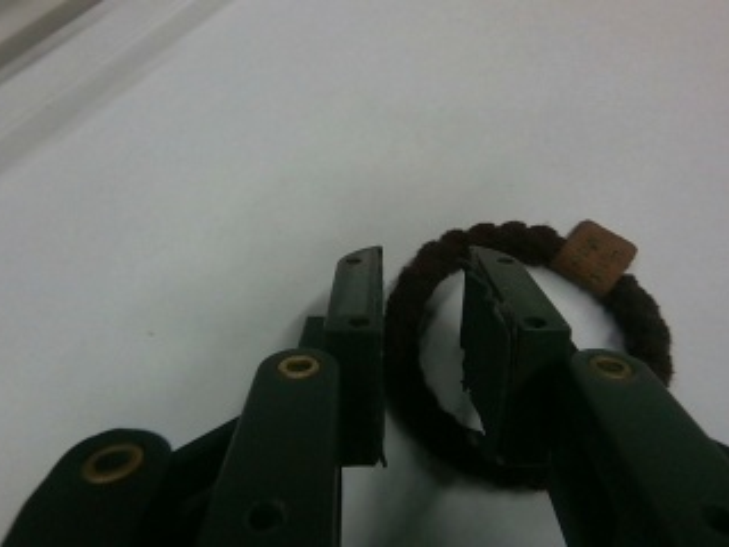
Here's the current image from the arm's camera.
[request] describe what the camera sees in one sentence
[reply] A dark gripper with two jaws is positioned over a dark brown braided loop with a small brown tag, lying on a plain white surface.
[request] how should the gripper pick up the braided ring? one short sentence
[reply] Close the jaws across one side of the cord, with one jaw inside the loop and one outside, then lift.
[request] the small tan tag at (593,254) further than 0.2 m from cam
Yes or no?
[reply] no
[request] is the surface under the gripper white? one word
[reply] Yes
